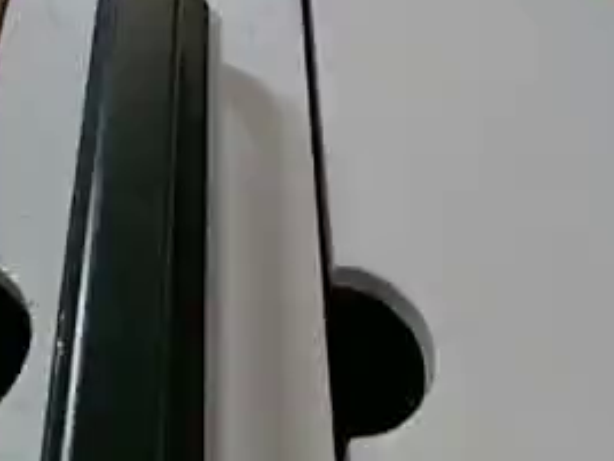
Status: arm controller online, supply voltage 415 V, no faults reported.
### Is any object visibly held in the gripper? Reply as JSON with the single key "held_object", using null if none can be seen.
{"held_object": null}

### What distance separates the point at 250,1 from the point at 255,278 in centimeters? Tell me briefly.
9.2 cm

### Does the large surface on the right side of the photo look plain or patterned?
plain

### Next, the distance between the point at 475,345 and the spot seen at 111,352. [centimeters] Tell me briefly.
roughly 8.4 cm

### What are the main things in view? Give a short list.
pale panels, long dark bar, dark rounded cutouts

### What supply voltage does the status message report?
415 V

